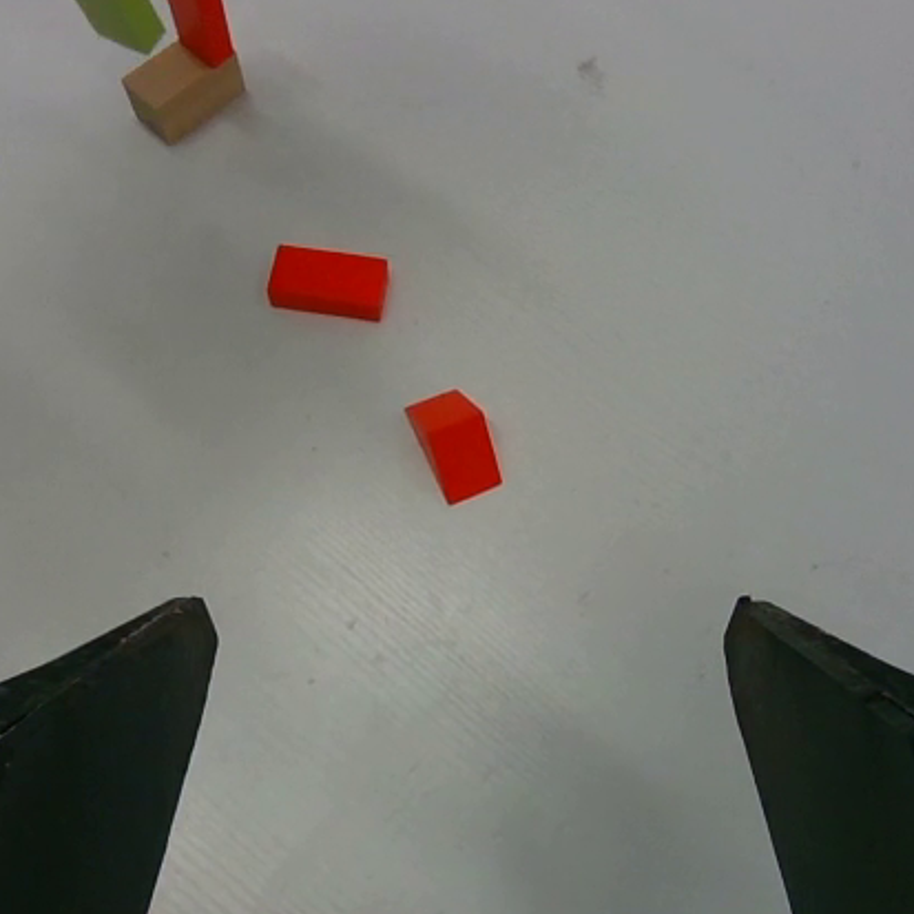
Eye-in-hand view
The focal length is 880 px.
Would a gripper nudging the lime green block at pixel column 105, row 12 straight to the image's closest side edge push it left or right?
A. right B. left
B.
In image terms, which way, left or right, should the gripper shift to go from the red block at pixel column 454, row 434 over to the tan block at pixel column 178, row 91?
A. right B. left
B.
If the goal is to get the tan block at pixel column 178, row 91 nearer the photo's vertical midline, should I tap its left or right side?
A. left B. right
A.
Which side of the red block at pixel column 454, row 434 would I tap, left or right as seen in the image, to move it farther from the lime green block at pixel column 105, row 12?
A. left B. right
A.
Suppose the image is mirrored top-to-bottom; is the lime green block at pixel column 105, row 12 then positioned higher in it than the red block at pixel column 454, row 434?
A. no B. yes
A.
